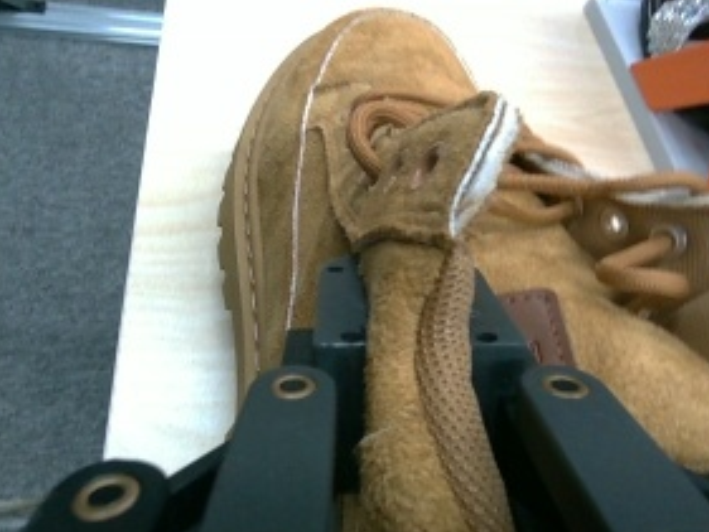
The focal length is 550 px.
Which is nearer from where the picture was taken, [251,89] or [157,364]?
[157,364]

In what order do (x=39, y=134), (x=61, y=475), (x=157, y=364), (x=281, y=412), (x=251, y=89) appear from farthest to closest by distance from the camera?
(x=39, y=134) > (x=61, y=475) > (x=251, y=89) > (x=157, y=364) > (x=281, y=412)

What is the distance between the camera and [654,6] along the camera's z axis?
13.96 inches

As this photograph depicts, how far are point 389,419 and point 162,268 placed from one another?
6.74 inches

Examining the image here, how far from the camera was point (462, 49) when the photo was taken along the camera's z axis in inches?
13.36

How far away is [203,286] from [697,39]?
33.6 centimetres

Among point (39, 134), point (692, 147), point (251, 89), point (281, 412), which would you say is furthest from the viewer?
point (39, 134)

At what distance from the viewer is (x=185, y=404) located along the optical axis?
0.199 metres

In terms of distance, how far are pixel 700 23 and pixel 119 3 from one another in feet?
3.647

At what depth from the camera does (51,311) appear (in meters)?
0.802

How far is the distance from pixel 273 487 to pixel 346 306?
4.2cm

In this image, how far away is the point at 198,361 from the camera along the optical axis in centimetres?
20.8

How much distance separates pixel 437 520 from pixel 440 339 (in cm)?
2.5

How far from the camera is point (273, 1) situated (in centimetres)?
32.7

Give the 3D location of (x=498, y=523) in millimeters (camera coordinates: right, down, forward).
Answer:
(17, 31, 67)

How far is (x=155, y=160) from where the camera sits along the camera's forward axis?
25.0 centimetres

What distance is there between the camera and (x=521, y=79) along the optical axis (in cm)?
33.6

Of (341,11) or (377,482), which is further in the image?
(341,11)

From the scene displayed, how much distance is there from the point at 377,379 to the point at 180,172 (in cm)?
19.8

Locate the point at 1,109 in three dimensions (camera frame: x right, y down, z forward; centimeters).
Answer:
(-61.4, -27.2, 93.7)

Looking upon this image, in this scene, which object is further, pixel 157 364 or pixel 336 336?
pixel 157 364

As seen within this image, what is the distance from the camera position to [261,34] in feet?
1.018

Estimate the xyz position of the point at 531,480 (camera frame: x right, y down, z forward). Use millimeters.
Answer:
(22, 27, 70)
